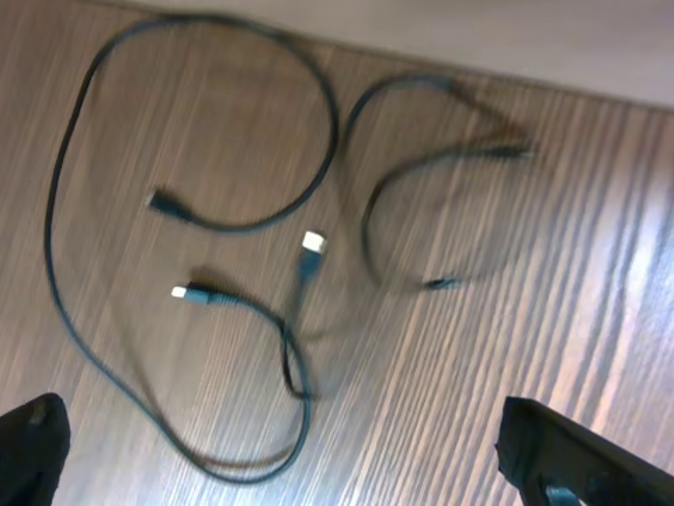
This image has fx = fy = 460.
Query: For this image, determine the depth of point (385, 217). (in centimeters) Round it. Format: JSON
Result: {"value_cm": 36}
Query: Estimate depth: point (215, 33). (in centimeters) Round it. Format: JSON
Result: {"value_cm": 38}
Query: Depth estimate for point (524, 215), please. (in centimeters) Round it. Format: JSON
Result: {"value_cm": 34}
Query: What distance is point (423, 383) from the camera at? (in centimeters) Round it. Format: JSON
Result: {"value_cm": 35}
